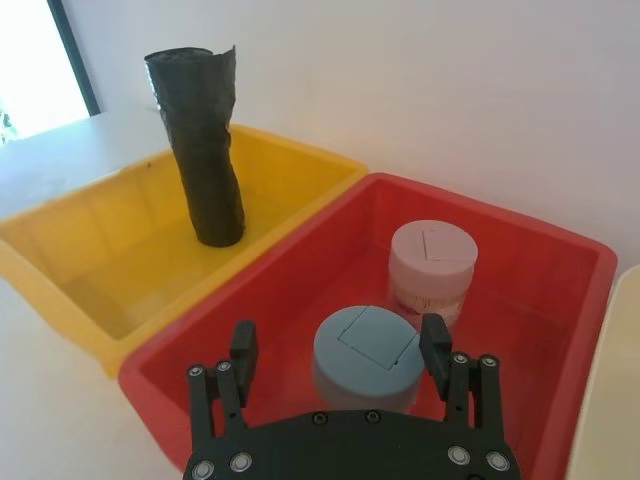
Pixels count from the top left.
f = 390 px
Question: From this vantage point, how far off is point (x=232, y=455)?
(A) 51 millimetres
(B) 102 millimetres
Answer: (B)

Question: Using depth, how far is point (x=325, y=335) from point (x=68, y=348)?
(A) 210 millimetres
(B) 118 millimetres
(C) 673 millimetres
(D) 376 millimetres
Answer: (A)

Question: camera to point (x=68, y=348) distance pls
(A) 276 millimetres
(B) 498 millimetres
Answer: (A)

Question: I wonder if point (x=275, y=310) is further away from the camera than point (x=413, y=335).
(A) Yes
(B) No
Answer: (A)

